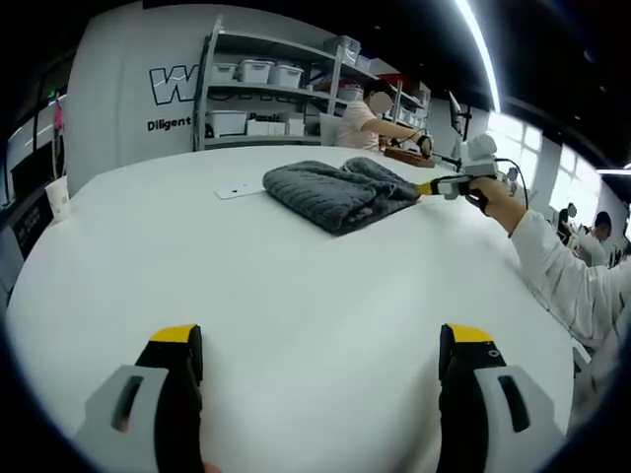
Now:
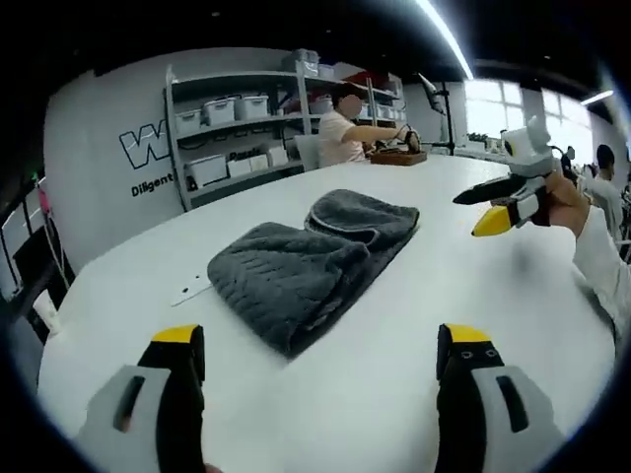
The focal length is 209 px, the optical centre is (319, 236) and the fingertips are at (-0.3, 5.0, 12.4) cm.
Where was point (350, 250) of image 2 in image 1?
[382, 184]
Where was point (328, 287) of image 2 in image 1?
[368, 197]
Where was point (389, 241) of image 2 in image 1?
[401, 197]
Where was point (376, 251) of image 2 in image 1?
[391, 199]
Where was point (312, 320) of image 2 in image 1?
[355, 213]
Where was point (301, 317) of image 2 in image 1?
[351, 207]
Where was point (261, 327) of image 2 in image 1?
[317, 210]
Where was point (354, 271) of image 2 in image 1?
[380, 200]
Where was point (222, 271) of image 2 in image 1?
[282, 177]
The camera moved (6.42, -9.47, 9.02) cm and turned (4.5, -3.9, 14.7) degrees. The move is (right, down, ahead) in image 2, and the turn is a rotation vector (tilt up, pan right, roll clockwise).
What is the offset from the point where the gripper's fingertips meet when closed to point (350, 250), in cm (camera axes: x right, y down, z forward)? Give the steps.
Match in image 1: (382, 184)
Lens distortion: too large to triangulate
Depth by eye ≈ 20.7 cm
Right of the camera = (x - centre x) * depth / focal length = (350 - 319) * 20.7 / 209 = 3.1 cm
Down from the camera = (y - centre y) * depth / focal length = (250 - 236) * 20.7 / 209 = 1.4 cm
Offset = (right, down, depth) - fingertips = (3.1, 1.4, 20.7) - (-0.3, 5.0, 12.4) = (3.4, -3.6, 8.3) cm
If I closed now, would that point be between the fingertips? no
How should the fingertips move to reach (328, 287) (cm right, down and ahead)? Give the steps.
Match in image 1: (368, 197)
Lens distortion: small
Without the rotation = (368, 197) rotated by (-4.5, 3.9, -14.7) degrees = (373, 200)
Shift in y = 200 - 287 = -87 px
Pixels from centre = 200 - 236 = -36 px
Depth = (focal length * move down - pixels from centre * move ahead) / shift = (209 * (-9.47) - (-36) * 9.02) / (-87) = (-1979.23 - (-324.72)) / (-87) = -1654.51 / (-87) = 19.0 cm
Right of the camera ≈ 0.9 cm
Down from the camera ≈ 4.8 cm
Offset = (right, down, depth) - fingertips = (0.9, 4.8, 19.0) - (-0.3, 5.0, 12.4) = (1.2, -0.2, 6.6) cm
If I closed now, would that point be between the fingertips? no
